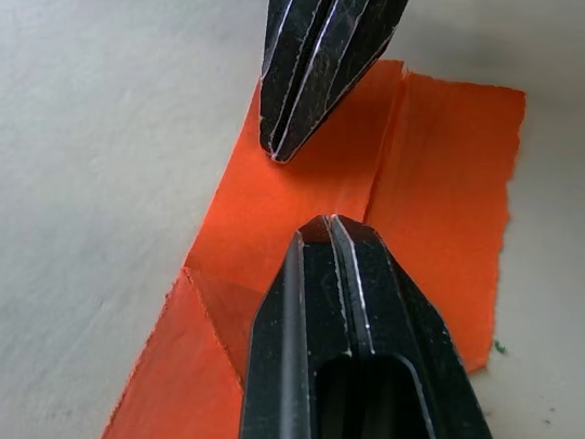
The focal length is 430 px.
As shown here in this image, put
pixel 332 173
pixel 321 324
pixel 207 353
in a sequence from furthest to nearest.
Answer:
pixel 332 173 > pixel 207 353 > pixel 321 324

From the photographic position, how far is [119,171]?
0.107 m

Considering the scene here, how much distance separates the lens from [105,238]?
9.9 cm

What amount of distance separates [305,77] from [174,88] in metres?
0.040

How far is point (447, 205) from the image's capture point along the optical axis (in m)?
0.110

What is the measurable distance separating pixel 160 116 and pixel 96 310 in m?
0.053

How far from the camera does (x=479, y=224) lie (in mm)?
107

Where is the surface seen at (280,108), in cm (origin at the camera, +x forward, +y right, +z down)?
(10.6, -0.3, -2.8)

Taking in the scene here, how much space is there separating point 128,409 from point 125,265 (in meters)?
0.030

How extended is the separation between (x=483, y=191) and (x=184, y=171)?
0.078 meters

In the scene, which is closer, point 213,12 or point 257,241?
point 257,241

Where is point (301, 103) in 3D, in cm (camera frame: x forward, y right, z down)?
(10.5, 0.2, -2.9)

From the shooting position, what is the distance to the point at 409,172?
113mm

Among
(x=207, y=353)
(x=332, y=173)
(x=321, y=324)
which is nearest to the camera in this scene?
(x=321, y=324)

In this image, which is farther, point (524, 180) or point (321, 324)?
point (524, 180)

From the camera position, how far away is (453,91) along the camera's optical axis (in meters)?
0.122

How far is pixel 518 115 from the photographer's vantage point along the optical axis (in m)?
0.120

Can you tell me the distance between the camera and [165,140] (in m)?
0.112

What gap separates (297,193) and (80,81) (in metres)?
0.070

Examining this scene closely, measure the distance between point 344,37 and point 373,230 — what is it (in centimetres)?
4.5

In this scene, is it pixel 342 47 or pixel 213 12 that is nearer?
pixel 342 47

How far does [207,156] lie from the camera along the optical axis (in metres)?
0.111

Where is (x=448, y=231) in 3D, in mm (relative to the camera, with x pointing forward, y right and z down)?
(107, 39, 3)
